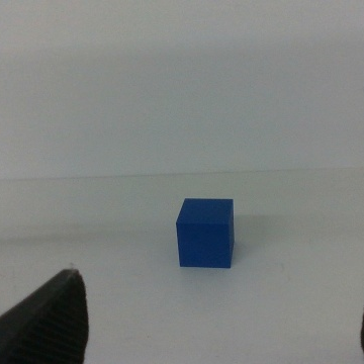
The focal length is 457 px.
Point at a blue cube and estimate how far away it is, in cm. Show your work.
Location: (205, 232)
Edge pixels: (205, 198), (205, 267)
Size in the image = 267 − 198 = 69 px
Physical size ≈ 6.8 cm
Depth = focal length × physical size ÷ size in the image = 457 × 6.8 ÷ 69 = 45.0 cm
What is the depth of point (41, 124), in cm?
63.7
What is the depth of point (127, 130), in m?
0.63
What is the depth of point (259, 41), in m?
0.57
